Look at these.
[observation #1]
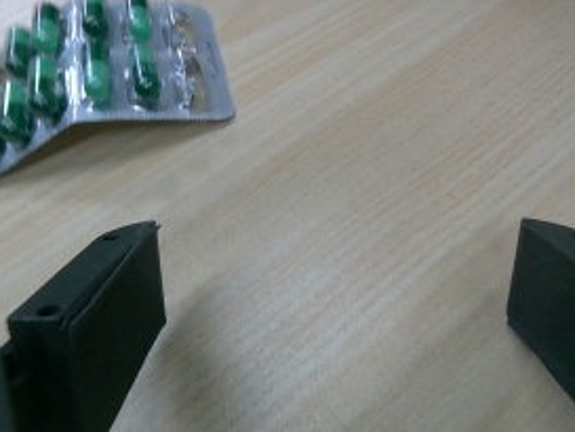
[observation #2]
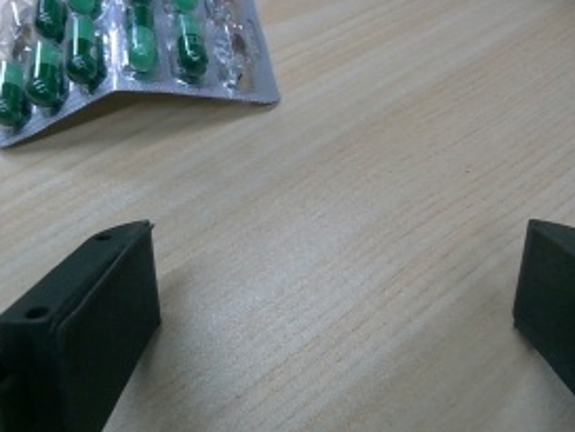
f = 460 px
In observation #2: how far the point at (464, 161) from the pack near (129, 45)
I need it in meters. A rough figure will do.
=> About 0.09 m.
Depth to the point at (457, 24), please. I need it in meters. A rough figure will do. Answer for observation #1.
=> It's roughly 0.15 m from the lens.
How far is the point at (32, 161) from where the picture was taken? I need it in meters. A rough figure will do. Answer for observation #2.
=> Roughly 0.13 m from the viewpoint.
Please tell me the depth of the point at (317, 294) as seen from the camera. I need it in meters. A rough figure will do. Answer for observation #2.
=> 0.11 m, roughly.
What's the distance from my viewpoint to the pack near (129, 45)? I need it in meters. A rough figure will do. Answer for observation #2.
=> The depth is 0.12 m.
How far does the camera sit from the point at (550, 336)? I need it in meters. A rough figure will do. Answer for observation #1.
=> 0.08 m from the camera.
